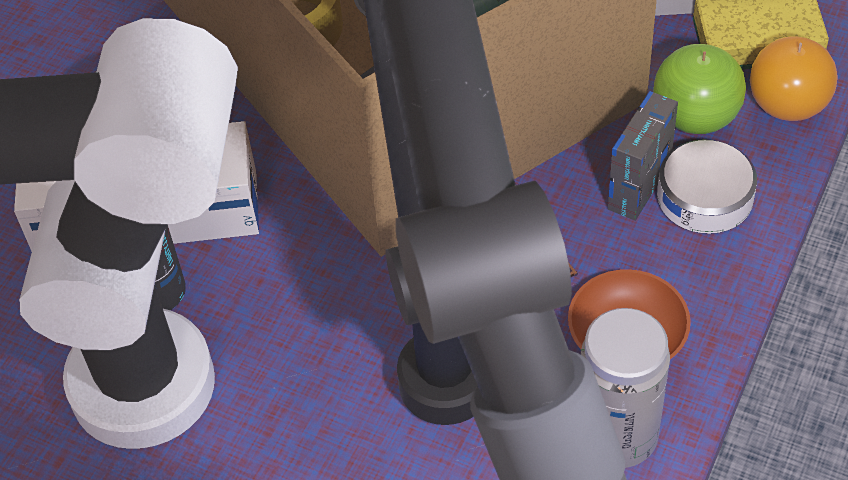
Quick check: how far is the point at (286, 77) from the box at (641, 155)? In meters, please. A rough figure will do.
=> around 0.3 meters
Could you work out the distance between the jar at (630, 376) and the point at (395, 258)? In meters, please. A rough figure will do.
=> around 0.2 meters
Which is nearer to the camera, would you say: the jar at (630, 376) or the can at (706, 186)?
=> the jar
Work out how far the sponge at (756, 25) is from the can at (706, 186). In meters, please. A rough figure will do.
=> around 0.2 meters
Say the depth of the box at (641, 155). In meters, please. A rough figure will do.
=> around 1.3 meters
Which of the point at (643, 388) and the point at (167, 13) is at the greater distance from the camera?
=> the point at (167, 13)
Which object has the greater depth, the point at (395, 258) or the sponge at (756, 25)?
=> the sponge at (756, 25)
